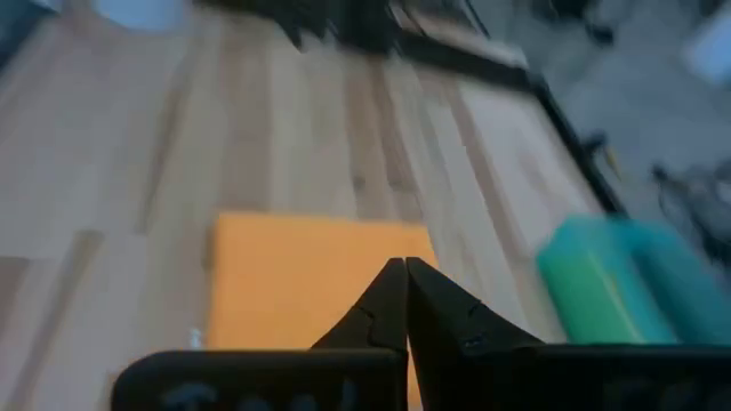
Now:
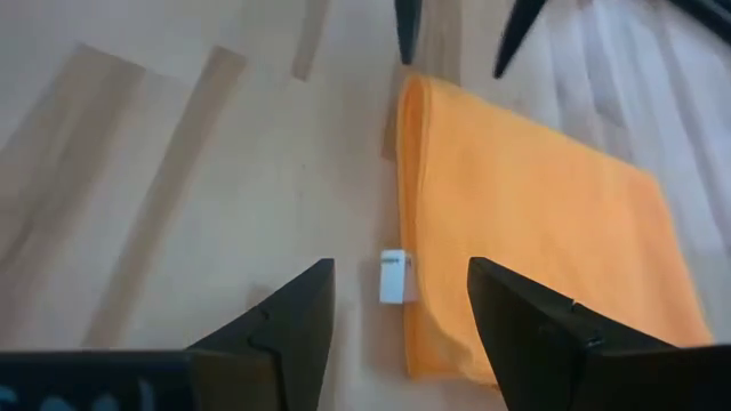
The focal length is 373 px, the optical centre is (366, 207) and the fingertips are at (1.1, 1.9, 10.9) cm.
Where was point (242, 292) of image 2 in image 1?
[101, 378]
